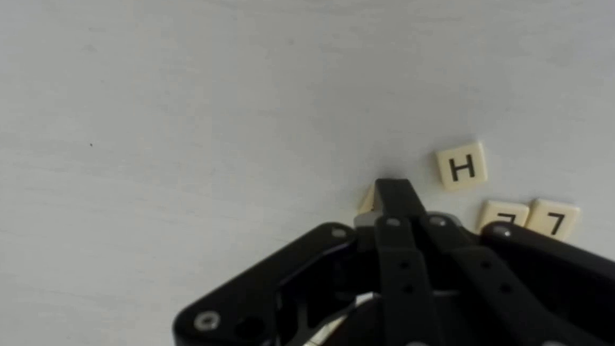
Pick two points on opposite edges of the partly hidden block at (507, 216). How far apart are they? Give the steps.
True size ≈ 2.0 cm
Edge pixels: (480, 216), (527, 216)
Apparent size = 527 − 480 = 47 px
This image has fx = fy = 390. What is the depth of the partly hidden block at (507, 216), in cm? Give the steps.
Depth = focal length × true size / apparent size = 390 × 2.0 / 47 = 16.6 cm
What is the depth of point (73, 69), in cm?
16.1
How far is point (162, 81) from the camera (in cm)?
16.0
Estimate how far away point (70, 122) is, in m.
0.172
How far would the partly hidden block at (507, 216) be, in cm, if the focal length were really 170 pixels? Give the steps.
Depth = focal length × true size / apparent size = 170 × 2.0 / 47 = 7.2 cm
